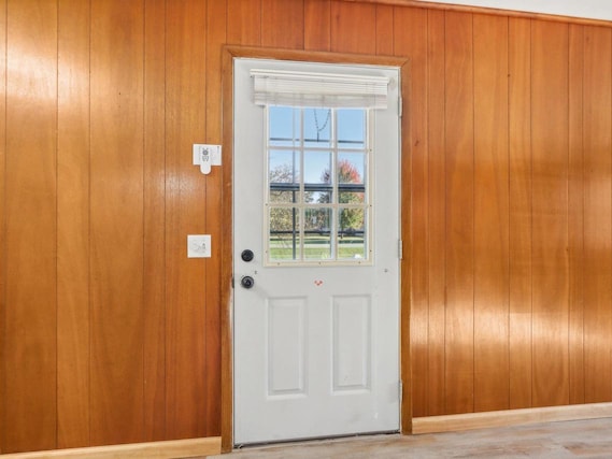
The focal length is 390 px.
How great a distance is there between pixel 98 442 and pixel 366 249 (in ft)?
5.87

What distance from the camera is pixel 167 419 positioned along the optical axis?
6.89 ft

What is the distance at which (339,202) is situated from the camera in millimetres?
2272

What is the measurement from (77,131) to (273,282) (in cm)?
131

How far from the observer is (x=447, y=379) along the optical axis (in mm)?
2418

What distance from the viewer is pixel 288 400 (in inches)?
87.0

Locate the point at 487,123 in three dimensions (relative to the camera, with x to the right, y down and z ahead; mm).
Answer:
(1124, -659, 2465)

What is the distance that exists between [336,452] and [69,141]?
2.19 metres

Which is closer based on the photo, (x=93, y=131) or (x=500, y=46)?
(x=93, y=131)

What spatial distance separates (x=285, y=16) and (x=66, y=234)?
169 centimetres

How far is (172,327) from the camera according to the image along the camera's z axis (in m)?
2.11

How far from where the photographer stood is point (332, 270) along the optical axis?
7.43 feet

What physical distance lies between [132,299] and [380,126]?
1.70 metres

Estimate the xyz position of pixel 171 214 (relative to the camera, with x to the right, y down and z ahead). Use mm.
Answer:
(-735, -82, 2112)

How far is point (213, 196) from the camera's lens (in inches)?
84.9

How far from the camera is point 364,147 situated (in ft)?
7.54

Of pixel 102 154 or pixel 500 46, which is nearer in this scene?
pixel 102 154

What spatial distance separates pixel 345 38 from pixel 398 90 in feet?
1.42

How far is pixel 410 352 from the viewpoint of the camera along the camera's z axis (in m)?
2.36

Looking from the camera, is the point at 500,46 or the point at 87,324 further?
the point at 500,46

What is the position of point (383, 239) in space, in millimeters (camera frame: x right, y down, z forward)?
(455, 57, 2326)
